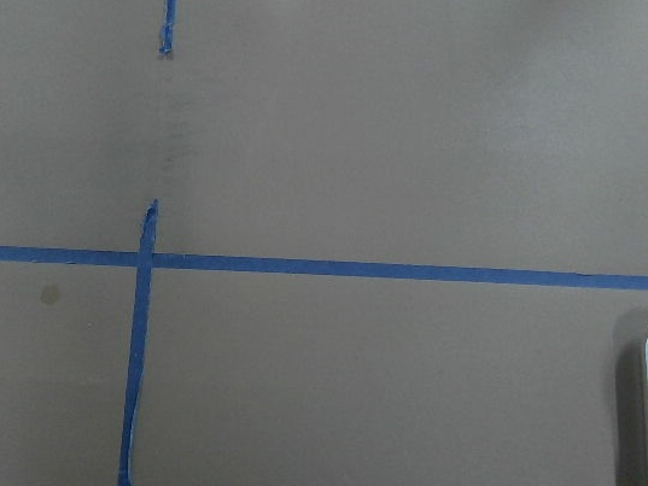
### Taking depth into account, what's the distance between pixel (42, 385) and pixel (65, 460)? Measure in cm. Return JSON.
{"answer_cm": 5.0}

### What's the depth to pixel (572, 256)? Measure in cm. Return JSON.
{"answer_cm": 39.7}

### What distance separates pixel (150, 287) from the camera? Measure in cm. Return JSON.
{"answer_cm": 37.6}

### What's the as-the-crow-flies distance from pixel (572, 256) to pixel (104, 468)? Measure in cm. Return JSON.
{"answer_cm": 34.6}

### Checking: how far is pixel (451, 240) from my camera right now? Measure in cm. Return JSON.
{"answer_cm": 39.4}

### Work out how far pixel (42, 385) is from the camera's viewpoint. Measure in cm. Return JSON.
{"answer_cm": 36.1}

### Give the depth of pixel (65, 460) relative to the camera. Measure in cm. Return JSON.
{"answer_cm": 35.4}

